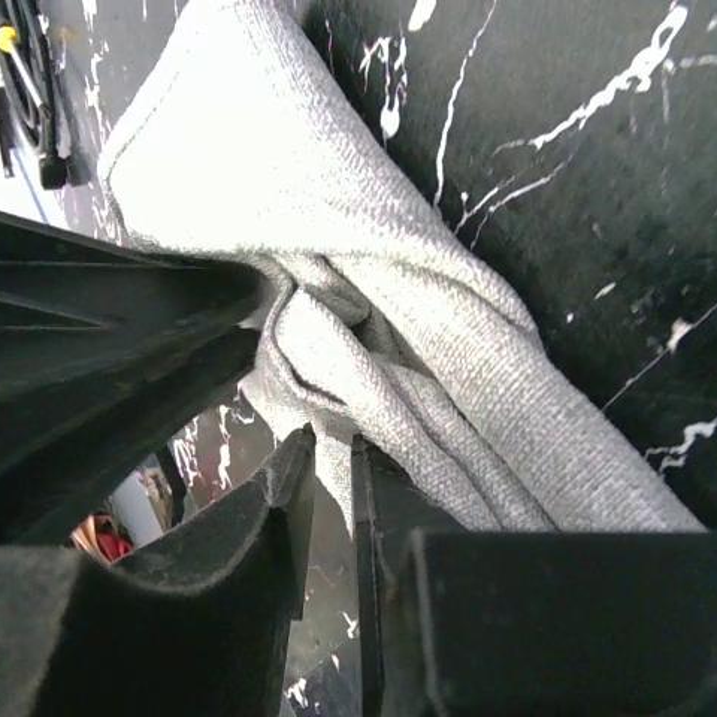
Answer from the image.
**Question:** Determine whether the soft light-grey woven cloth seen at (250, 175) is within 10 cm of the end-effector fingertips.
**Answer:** yes

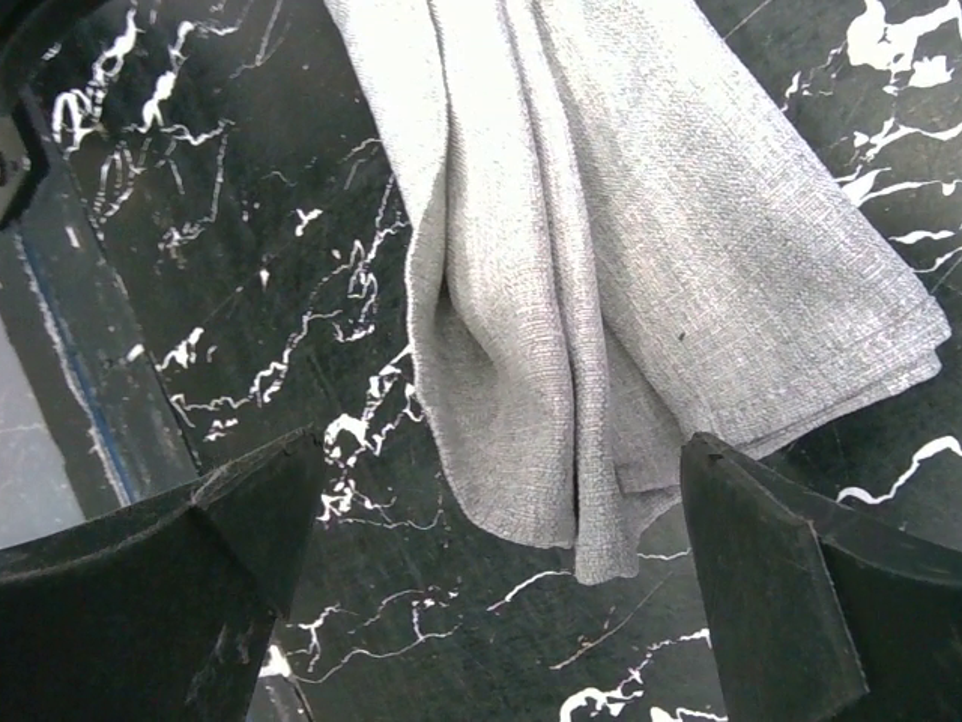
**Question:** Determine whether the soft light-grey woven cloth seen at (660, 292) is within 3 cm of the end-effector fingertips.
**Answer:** no

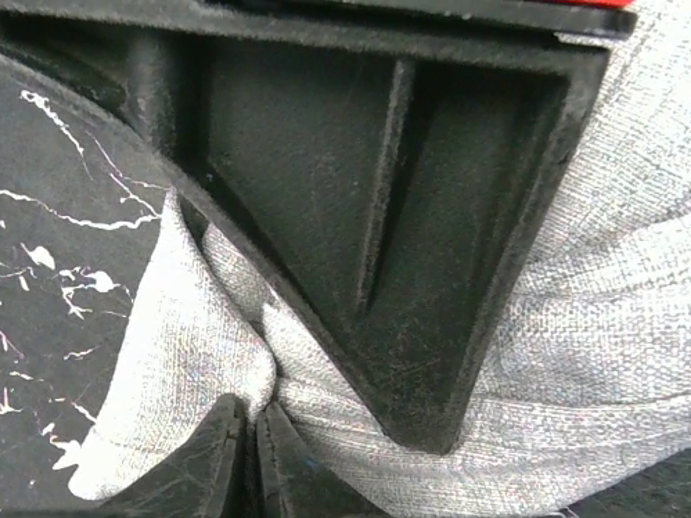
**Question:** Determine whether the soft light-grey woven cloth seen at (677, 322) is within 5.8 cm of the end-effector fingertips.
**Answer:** no

